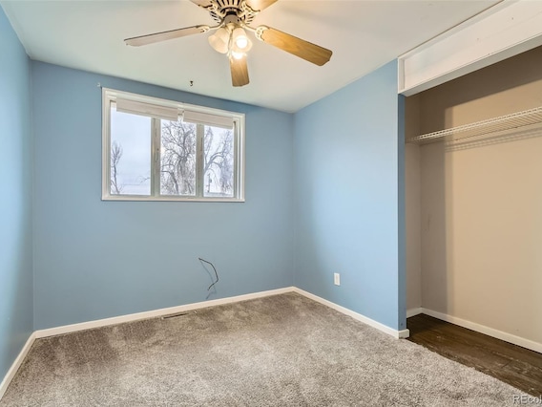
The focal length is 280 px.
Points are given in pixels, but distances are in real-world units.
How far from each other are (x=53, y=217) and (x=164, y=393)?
5.91ft

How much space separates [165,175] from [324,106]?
195 centimetres

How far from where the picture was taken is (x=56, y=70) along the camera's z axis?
8.04 feet

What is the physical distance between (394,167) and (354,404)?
69.7 inches

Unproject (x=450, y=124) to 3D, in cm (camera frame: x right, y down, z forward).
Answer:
(177, -78, 276)

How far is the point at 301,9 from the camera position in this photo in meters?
1.76

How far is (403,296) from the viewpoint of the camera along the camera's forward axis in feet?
7.88

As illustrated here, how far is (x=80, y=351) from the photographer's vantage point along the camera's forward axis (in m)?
2.14

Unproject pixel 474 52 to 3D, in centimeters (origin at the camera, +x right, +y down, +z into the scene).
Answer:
(138, -103, 190)

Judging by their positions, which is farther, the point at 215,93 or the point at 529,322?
the point at 215,93

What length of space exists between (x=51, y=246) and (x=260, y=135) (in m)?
2.43

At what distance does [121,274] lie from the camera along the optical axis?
107 inches

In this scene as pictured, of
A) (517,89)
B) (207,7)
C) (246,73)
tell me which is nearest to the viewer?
(207,7)

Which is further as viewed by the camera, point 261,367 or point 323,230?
point 323,230

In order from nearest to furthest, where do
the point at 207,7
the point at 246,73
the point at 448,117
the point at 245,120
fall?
the point at 207,7, the point at 246,73, the point at 448,117, the point at 245,120

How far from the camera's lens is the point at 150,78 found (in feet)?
8.94

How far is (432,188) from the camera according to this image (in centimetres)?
290

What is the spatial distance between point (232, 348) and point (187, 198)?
1.61 metres

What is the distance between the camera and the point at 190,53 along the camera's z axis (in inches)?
88.7

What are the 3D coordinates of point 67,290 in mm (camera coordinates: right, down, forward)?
(-1814, 777, 2474)

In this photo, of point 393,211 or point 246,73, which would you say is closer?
point 246,73

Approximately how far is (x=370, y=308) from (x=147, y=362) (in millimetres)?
1932

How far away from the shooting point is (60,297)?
8.03 ft
